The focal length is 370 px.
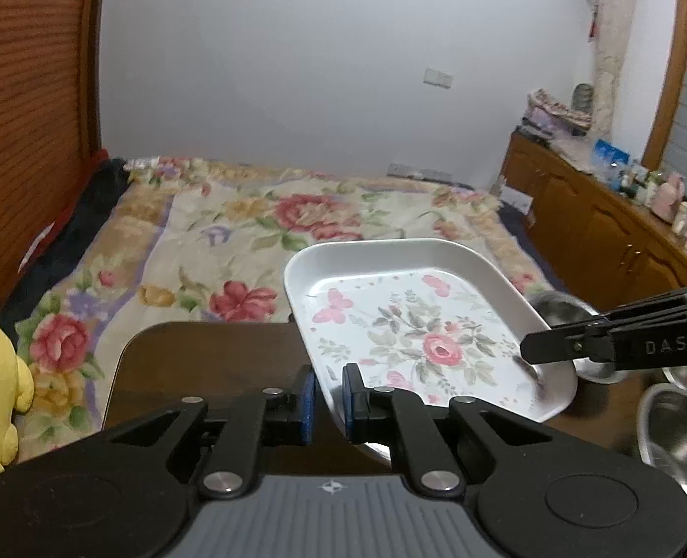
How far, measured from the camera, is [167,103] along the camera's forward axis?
5.000 ft

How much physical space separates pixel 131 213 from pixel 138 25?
1.24 meters

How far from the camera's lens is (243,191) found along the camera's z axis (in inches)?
41.88

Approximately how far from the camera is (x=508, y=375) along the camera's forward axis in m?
0.19

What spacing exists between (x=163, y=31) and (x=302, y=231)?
53.00 inches

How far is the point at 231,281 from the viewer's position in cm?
72.4

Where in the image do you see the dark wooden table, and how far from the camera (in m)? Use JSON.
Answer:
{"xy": [212, 366], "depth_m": 0.253}

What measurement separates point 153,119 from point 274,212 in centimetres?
114.6

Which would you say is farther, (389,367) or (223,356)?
(223,356)

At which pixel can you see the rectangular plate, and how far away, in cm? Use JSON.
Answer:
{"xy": [410, 336], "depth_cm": 19.9}

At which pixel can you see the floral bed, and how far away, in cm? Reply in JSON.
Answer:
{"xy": [232, 232], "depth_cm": 86.6}

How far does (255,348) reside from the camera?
27.4 cm

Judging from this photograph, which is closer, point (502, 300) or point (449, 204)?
point (502, 300)

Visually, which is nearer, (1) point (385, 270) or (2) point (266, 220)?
(1) point (385, 270)

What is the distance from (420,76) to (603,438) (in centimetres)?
186.6

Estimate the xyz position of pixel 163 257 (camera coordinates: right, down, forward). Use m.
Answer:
(-0.386, -0.048, 0.726)

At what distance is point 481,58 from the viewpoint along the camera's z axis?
162.9 cm

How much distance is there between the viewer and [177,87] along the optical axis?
149.2 centimetres

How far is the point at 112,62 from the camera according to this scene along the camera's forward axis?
131.2 cm

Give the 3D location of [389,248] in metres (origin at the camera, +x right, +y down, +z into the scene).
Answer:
(0.028, -0.019, 0.225)
